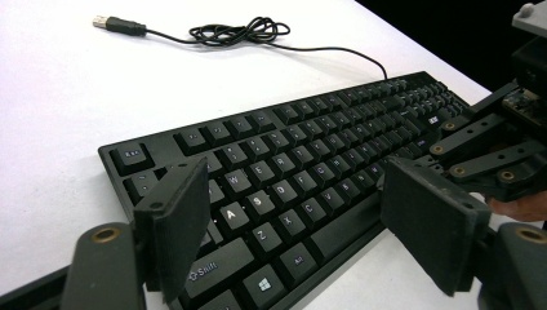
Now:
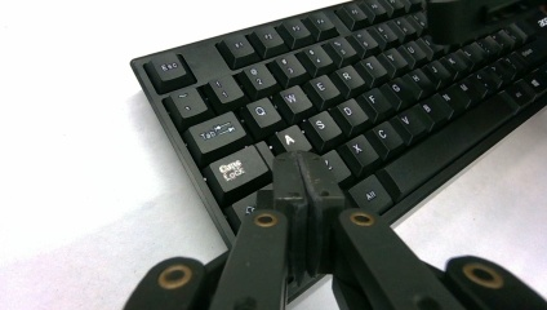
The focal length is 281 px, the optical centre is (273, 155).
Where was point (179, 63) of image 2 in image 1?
[141, 151]
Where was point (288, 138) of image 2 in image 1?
[229, 213]
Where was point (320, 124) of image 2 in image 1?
[257, 201]
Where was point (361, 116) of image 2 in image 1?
[292, 194]
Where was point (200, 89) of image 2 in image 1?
[157, 172]
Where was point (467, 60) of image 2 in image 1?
[377, 148]
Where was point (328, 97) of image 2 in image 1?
[264, 178]
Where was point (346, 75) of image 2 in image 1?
[280, 160]
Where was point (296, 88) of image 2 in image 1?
[238, 171]
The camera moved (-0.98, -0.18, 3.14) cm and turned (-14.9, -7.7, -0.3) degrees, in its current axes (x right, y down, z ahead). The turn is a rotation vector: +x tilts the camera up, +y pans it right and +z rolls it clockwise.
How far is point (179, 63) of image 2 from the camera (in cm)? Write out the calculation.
Match in image 1: (141, 151)
Lens distortion: small
With the camera's turn undone = (141, 151) rotated by (14.9, 7.7, 0.3) degrees = (181, 77)
Parallax in y = 77 − 63 = 14 px
Pixels from centre = 77 − 155 = -78 px
Depth = (focal length × move down − pixels from centre × move ahead) / parallax = (281 × (-0.18) − (-78) × 3.14) / 14 = (-50.58 − (-244.92)) / 14 = 194.34 / 14 = 13.9 cm
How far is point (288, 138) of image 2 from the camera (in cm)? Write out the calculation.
Match in image 1: (229, 213)
Lens distortion: small
With the camera's turn undone = (229, 213) rotated by (14.9, 7.7, 0.3) degrees = (268, 139)
Parallax in x = 268 − 288 = -20 px
Pixels from centre = 268 − 273 = -5 px
Depth = (focal length × move right − pixels from centre × move ahead) / parallax = (281 × (-0.98) − (-5) × 3.14) / (-20) = (-275.38 − (-15.7)) / (-20) = -259.68 / (-20) = 13.0 cm
